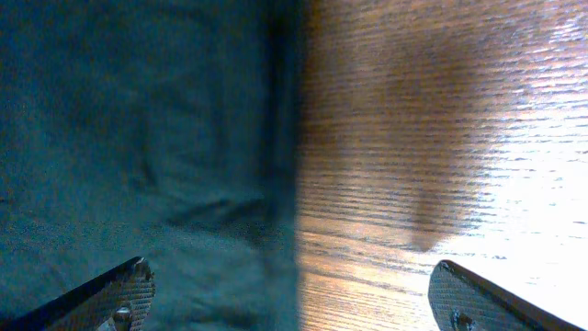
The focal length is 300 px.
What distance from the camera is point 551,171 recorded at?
87 millimetres

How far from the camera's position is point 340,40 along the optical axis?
0.097m

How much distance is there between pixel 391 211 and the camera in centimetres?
10.9

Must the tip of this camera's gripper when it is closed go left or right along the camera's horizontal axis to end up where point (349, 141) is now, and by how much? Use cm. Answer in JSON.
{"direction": "right", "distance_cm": 2.1}

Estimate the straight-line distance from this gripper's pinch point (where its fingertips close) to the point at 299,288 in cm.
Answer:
4.8

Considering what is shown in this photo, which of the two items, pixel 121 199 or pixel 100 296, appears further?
pixel 121 199

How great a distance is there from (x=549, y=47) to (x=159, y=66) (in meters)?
0.131

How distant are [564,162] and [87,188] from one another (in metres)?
0.214

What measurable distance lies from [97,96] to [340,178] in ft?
0.396

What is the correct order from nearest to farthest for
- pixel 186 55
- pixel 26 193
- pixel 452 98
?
pixel 452 98 → pixel 186 55 → pixel 26 193

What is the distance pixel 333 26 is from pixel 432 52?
0.103ft

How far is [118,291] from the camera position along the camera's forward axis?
76 millimetres

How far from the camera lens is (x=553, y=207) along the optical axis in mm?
89

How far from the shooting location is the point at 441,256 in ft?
0.352

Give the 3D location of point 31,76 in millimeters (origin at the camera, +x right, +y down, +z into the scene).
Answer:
(-135, -45, 153)

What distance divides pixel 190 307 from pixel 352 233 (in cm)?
11.6

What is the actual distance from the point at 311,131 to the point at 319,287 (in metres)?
0.071

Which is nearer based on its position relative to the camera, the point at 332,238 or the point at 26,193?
the point at 332,238

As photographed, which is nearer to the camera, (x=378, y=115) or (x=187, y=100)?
(x=378, y=115)

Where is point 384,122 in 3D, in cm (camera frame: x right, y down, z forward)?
(3.1, -1.4, 10.0)

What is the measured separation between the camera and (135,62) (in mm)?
127

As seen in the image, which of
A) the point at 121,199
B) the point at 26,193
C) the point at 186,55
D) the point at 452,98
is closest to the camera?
the point at 452,98

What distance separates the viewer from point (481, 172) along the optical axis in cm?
9.4

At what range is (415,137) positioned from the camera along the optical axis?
98 mm

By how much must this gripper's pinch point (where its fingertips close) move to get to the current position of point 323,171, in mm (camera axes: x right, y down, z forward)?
(13, -32, 19)

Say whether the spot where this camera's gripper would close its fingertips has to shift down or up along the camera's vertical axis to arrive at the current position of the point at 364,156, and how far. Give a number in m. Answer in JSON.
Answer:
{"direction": "up", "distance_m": 0.038}

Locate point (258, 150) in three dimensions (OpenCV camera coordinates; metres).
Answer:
(-0.013, -0.006, 0.120)
